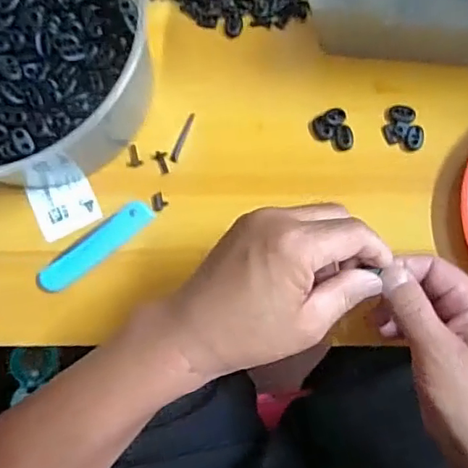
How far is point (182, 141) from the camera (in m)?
0.453
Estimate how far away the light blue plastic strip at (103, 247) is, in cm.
43.6
